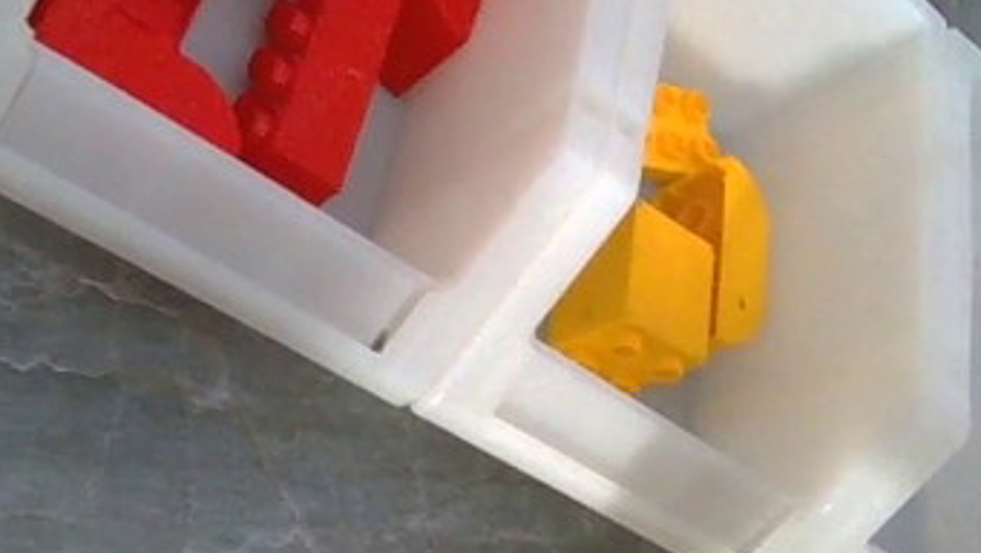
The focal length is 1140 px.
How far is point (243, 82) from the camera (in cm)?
28.4
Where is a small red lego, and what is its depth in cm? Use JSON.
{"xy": [312, 79], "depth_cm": 25.6}
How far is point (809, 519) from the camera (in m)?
0.29
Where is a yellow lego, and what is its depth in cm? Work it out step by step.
Pixel: (714, 205)
Edges: (699, 176), (762, 327)
Span in the image = √((762 - 699)² + (327 - 176)²) = 164 px
True span ≈ 5.1 cm
Distance = focal length · true span / span in the image = 1140 · 5.1 / 164 = 35.5 cm
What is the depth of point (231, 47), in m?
0.28
